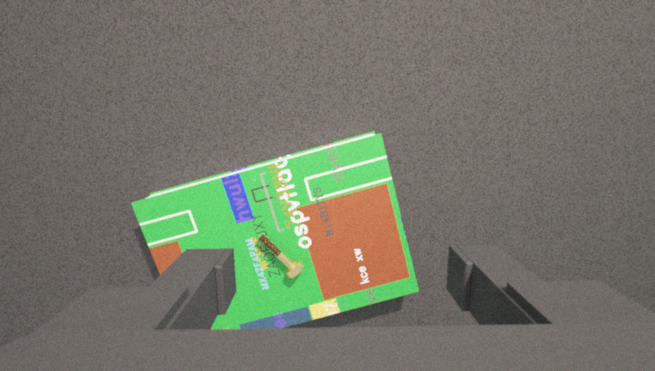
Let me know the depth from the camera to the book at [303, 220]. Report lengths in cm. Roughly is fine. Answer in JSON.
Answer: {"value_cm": 27}
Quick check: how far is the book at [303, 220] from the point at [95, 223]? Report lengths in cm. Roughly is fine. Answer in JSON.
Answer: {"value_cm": 18}
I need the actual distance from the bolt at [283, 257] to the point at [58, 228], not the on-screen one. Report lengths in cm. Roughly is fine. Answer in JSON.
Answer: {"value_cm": 19}
